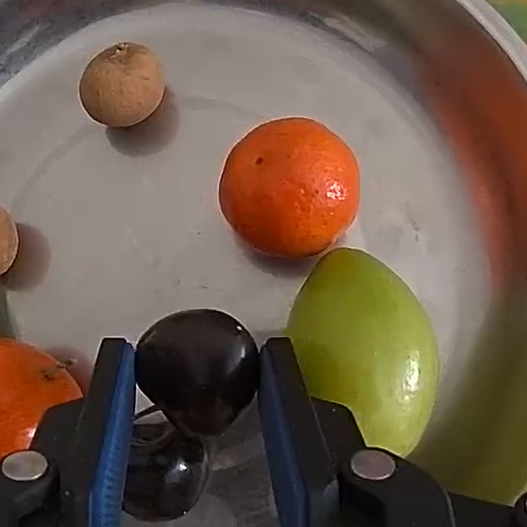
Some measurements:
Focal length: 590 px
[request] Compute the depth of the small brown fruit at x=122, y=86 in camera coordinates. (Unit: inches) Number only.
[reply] 6.5
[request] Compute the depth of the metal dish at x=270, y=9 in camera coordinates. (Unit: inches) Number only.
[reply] 7.2
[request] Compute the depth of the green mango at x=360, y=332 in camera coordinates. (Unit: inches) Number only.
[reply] 4.9
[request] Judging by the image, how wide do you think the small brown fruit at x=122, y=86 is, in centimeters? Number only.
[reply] 2.5
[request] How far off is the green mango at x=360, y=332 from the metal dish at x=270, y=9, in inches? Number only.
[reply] 4.3
